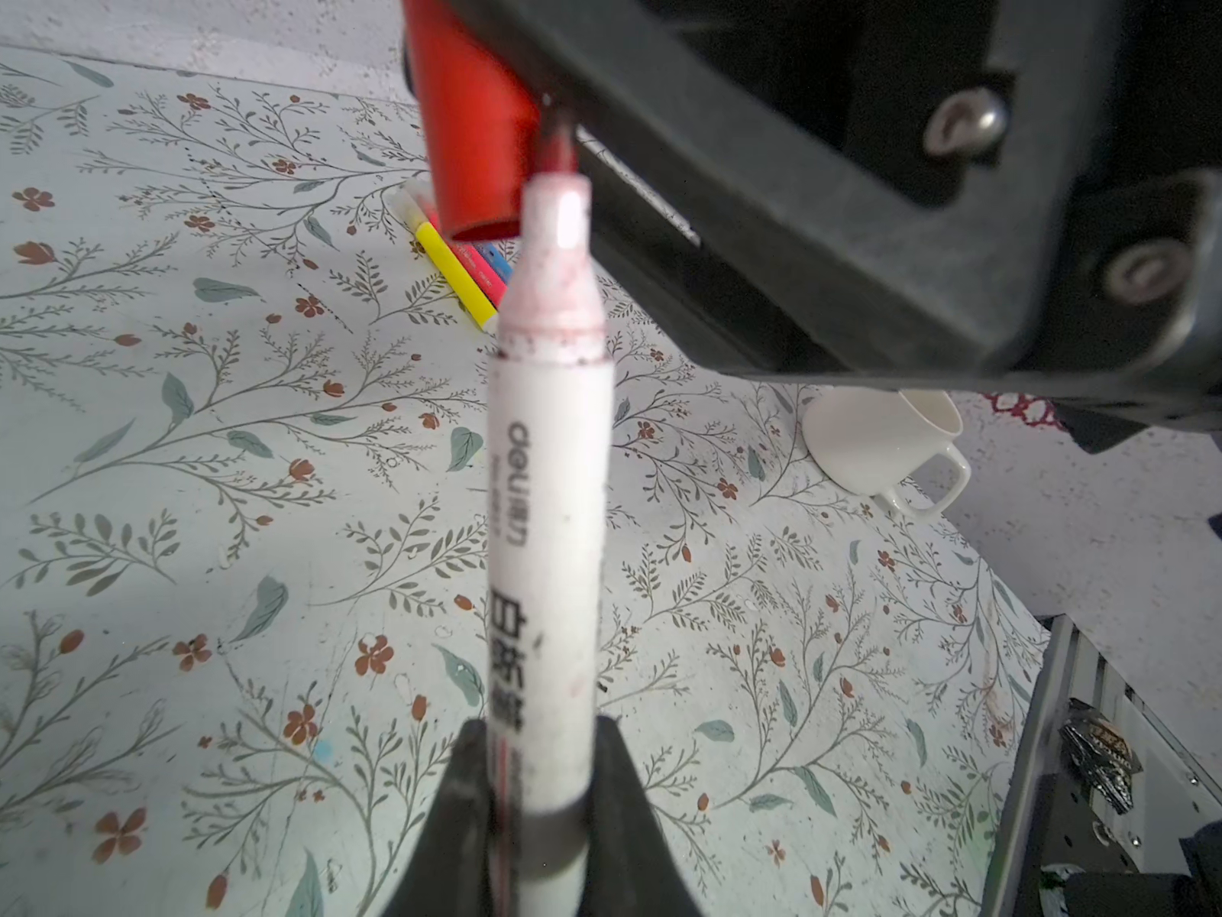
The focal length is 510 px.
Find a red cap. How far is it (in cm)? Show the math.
Location: (476, 106)
Edge pixels: (423, 124), (534, 104)
Size in pixels = √((534 − 423)² + (124 − 104)²) = 113 px
Physical size ≈ 1.4 cm
Distance from the camera = focal length × physical size ÷ size in pixels = 510 × 1.4 ÷ 113 = 6.3 cm
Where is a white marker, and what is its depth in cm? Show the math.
Location: (548, 441)
Edge pixels: (489, 542), (603, 547)
Size in pixels = √((603 − 489)² + (547 − 542)²) = 114 px
Physical size ≈ 1.4 cm
Distance from the camera = focal length × physical size ÷ size in pixels = 510 × 1.4 ÷ 114 = 6.3 cm
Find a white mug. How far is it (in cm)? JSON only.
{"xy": [889, 441], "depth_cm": 41.9}
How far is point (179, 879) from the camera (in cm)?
16.8
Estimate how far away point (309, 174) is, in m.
0.38
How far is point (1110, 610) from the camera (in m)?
0.49
